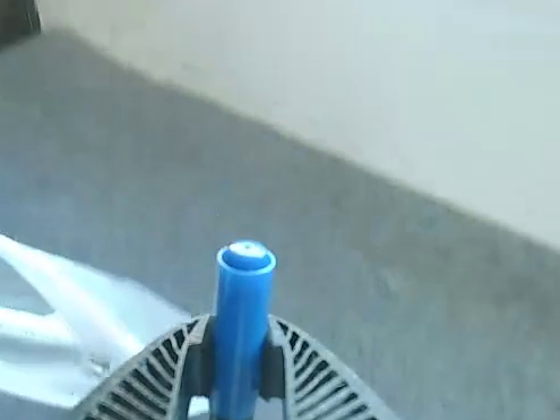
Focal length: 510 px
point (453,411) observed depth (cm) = 35.8
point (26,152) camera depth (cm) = 53.1
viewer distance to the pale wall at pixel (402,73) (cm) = 47.4
